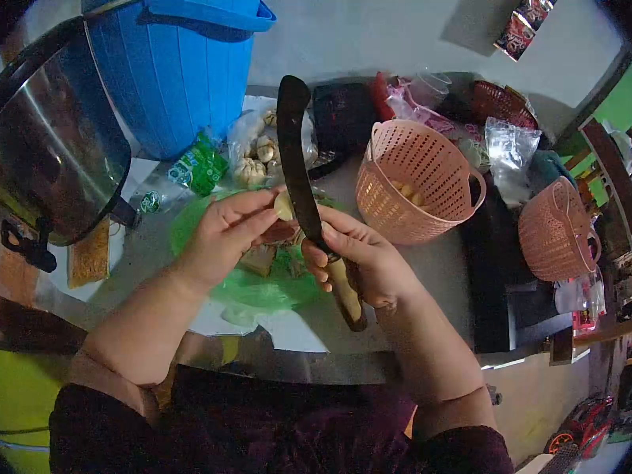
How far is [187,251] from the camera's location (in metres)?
0.216

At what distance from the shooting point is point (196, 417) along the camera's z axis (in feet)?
0.736

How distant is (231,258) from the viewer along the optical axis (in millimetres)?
218

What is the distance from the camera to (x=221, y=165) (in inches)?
13.99

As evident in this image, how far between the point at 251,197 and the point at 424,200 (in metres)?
0.331

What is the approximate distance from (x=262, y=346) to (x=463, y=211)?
0.350 m

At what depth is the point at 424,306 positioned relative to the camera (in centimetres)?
24.0

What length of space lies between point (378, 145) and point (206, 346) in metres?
0.401

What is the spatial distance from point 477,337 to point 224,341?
1.337ft

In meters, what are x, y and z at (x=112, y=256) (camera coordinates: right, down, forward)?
(-0.330, 0.027, 0.289)

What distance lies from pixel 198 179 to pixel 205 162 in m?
0.030

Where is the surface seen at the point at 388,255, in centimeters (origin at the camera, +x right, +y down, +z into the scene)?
(7.1, 1.8, 23.1)

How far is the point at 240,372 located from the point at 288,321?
0.310 ft

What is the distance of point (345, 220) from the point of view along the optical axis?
243 millimetres

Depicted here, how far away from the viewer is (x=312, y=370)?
0.898 feet

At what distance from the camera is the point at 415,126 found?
339mm

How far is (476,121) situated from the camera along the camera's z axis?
37.5cm

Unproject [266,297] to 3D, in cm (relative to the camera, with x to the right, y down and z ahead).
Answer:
(-5.9, 7.2, 28.1)
